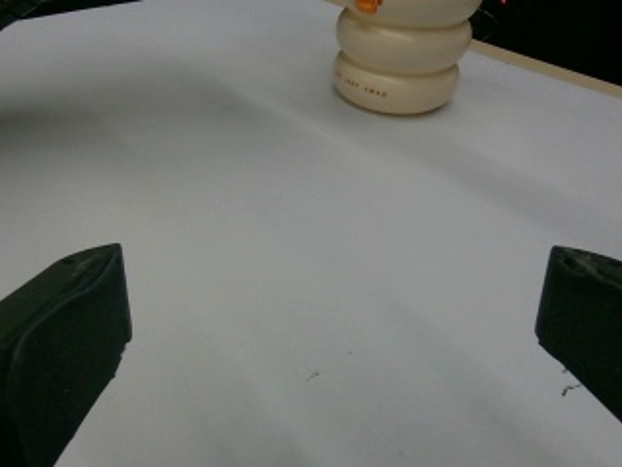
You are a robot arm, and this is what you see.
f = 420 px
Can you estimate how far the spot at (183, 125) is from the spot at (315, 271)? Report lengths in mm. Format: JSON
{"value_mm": 172}
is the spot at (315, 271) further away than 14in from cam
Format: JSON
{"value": false}
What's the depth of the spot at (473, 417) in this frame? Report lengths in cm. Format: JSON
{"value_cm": 16.1}
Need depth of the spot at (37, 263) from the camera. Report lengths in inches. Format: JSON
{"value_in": 8.2}
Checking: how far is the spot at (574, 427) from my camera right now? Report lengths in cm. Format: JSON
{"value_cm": 16.1}
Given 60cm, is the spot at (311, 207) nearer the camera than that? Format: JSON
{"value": true}
